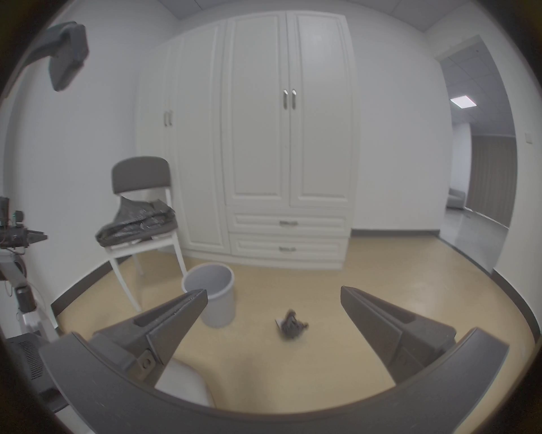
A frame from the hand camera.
Query: Give me the depth of the surface at [364, 236].
A: 35.0 centimetres
B: 295.9 centimetres
C: 145.2 centimetres
D: 71.3 centimetres
Result: C
Query: depth check: the surface at [329, 182] vs the surface at [204, 239], which is farther
A: the surface at [329, 182]
B: the surface at [204, 239]
Result: B
Query: Range to the surface at [174, 195]?
A: 65.2 centimetres
B: 45.9 centimetres
C: 131.8 centimetres
D: 92.7 centimetres
Result: D
Query: Please report the distance between the lens and the surface at [167, 182].
A: 81.2 centimetres
B: 50.3 centimetres
Result: A
Query: Could you work out the distance between the surface at [364, 236] and the surface at [167, 182]?
A: 364.7 centimetres
B: 187.1 centimetres
Result: B
